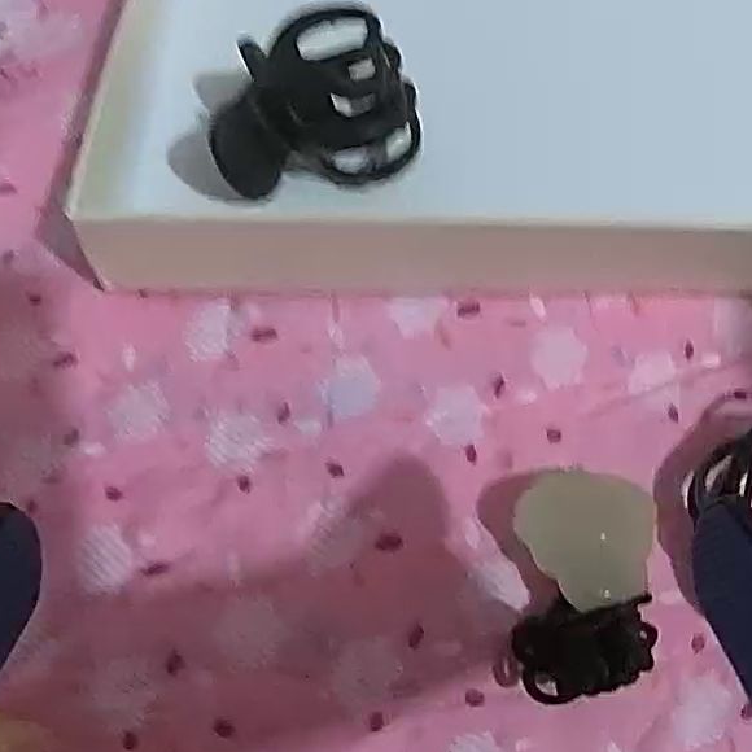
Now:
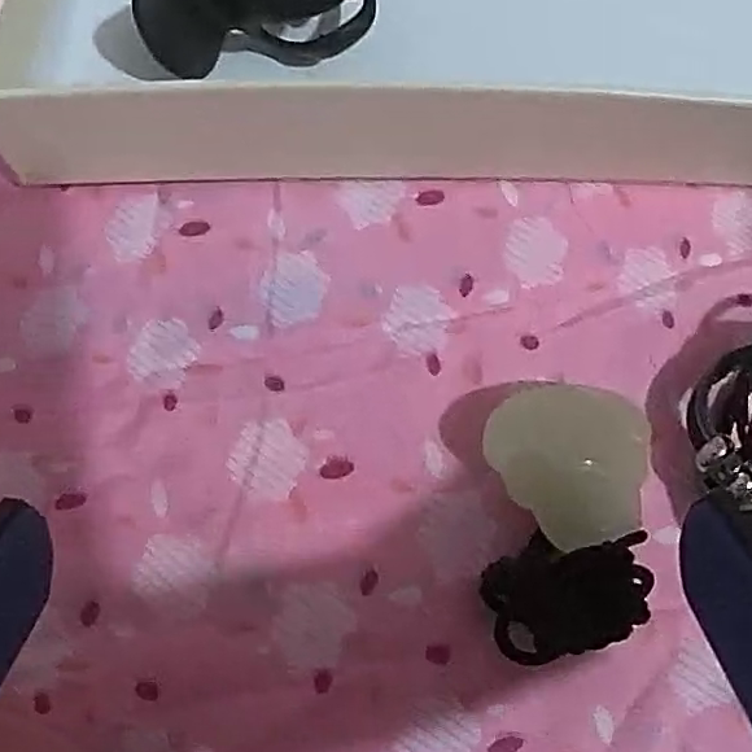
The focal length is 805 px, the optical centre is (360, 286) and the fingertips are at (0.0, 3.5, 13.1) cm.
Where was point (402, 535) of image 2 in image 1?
[444, 597]
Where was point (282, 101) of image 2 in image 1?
[340, 229]
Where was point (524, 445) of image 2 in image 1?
[548, 522]
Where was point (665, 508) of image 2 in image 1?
[669, 575]
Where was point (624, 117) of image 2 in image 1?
[636, 240]
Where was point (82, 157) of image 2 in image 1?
[162, 269]
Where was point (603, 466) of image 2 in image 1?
[615, 539]
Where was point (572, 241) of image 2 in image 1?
[590, 347]
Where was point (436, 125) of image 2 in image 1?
[473, 246]
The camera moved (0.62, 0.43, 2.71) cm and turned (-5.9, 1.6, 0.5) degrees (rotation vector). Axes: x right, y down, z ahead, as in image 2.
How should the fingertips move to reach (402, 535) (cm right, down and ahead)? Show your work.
In image 1: (444, 597)
Lens distortion: too large to triangulate
Depth by eye ≈ 14.0 cm
Right of the camera ≈ 0.8 cm
Down from the camera ≈ 4.5 cm
From the fingertips = (right, down, depth) - fingertips = (0.8, 4.5, 14.0) - (0.0, 3.5, 13.1) = (0.8, 1.0, 0.9) cm
Is that point where the fingertips would close? maybe
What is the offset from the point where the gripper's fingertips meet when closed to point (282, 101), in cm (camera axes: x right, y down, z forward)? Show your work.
In image 1: (340, 229)
Lens distortion: too large to triangulate
Depth by eye ≈ 15.0 cm
Right of the camera = (x - centre x) · depth / focal length = (282 - 360) · 15.0 / 805 = -1.5 cm
Down from the camera = (y - centre y) · depth / focal length = (101 - 286) · 15.0 / 805 = -3.4 cm
From the fingertips = (right, down, depth) - fingertips = (-1.5, -3.4, 15.0) - (0.0, 3.5, 13.1) = (-1.5, -6.9, 1.9) cm
Is that point where the fingertips would close? no
